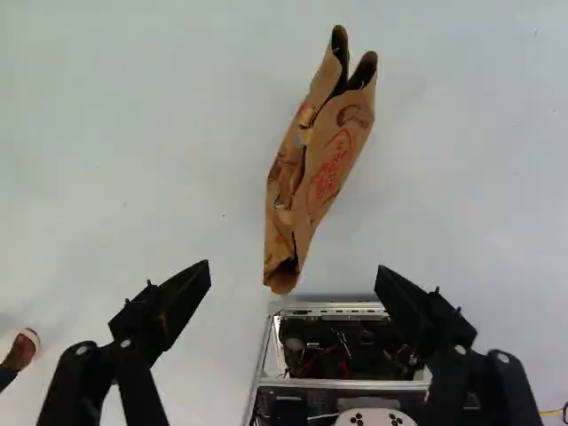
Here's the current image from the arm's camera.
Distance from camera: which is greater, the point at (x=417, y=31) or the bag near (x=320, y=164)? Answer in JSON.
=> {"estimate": "point at (x=417, y=31)"}
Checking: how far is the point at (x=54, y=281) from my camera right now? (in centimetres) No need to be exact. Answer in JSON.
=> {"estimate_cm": 87}
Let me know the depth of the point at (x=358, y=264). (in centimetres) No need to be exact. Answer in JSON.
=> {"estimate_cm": 71}
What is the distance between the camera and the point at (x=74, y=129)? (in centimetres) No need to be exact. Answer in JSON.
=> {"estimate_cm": 64}
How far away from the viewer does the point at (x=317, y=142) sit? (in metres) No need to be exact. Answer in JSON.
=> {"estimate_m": 0.31}
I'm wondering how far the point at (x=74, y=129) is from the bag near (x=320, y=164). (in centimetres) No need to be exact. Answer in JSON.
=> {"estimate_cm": 80}
